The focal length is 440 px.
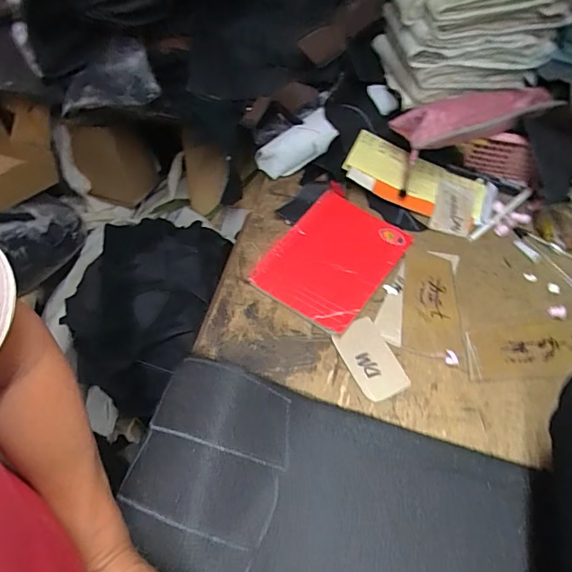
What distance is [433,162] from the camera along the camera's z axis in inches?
26.69

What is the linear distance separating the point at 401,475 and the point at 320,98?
23.32 inches

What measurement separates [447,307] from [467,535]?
0.848 feet

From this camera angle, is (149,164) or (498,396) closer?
(498,396)

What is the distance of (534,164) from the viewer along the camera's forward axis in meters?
0.631

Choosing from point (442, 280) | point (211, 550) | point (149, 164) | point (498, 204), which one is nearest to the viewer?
point (211, 550)

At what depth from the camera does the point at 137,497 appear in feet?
1.386

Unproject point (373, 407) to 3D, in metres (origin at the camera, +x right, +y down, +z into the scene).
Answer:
(0.097, 0.134, 0.482)

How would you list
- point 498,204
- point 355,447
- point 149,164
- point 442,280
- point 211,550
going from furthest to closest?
point 149,164 → point 498,204 → point 442,280 → point 355,447 → point 211,550

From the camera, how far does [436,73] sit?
1.985ft

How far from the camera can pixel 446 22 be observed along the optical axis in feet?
1.832

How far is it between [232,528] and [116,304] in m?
0.450

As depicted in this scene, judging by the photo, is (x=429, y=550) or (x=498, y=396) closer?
(x=429, y=550)

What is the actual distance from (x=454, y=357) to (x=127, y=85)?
0.708 m

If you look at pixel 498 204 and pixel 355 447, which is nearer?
pixel 355 447

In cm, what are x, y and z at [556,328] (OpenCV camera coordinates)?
(33.4, 5.3, 53.9)

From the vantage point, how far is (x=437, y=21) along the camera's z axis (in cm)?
55.2

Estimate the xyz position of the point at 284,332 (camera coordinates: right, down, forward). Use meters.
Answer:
(-0.002, 0.058, 0.537)

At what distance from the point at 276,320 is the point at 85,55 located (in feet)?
2.113

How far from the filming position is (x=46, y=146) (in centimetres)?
100.5

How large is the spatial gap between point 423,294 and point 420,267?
0.041m

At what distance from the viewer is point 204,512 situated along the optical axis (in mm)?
408

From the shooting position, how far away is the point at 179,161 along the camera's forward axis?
3.877ft
